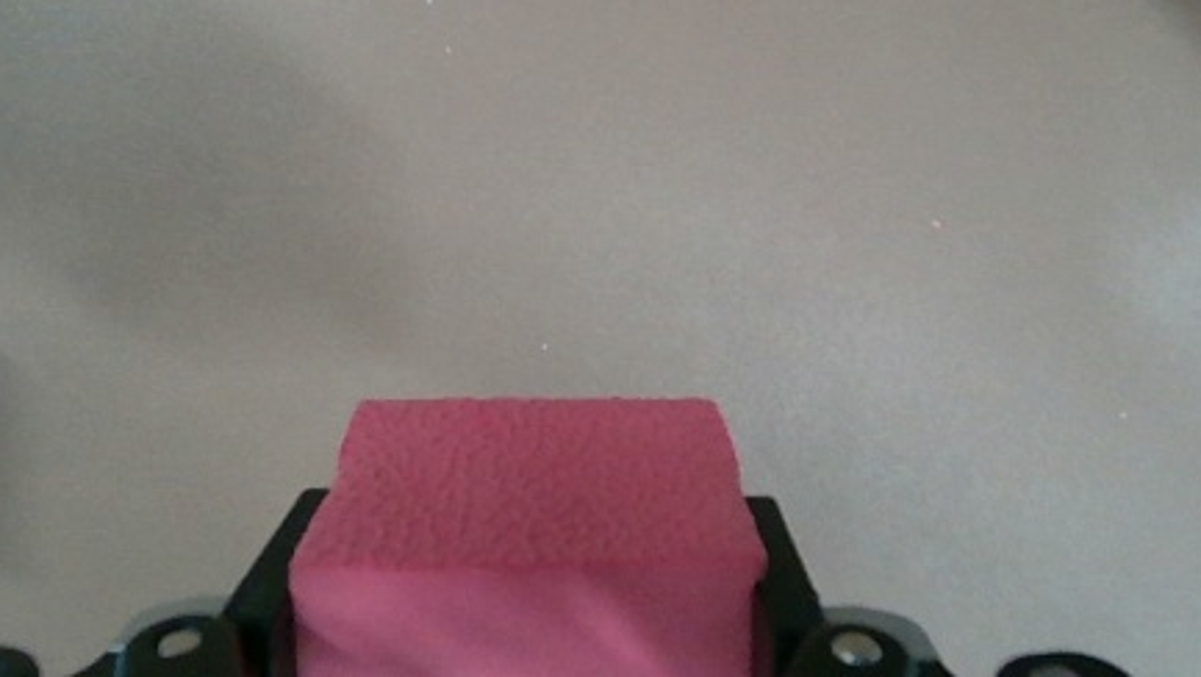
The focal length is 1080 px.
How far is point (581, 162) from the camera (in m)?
0.32
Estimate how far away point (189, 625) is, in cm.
11.7
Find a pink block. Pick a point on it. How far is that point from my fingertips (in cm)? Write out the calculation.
Where the fingertips would meet: at (537, 585), depth ~ 16.4 cm
Pink block: at (525, 575), depth ~ 12.4 cm
Ahead = object depth - fingertip depth = 12.4 - 16.4 = -4.0 cm
Right of the fingertips ~ 0.1 cm
Down from the fingertips ~ -1.6 cm
Total distance = sqrt(ahead**2 + right**2 + down**2) = sqrt((-4.0)**2 + 0.1**2 + (-1.6)**2) = 4.3 cm
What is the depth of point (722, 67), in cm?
33.0
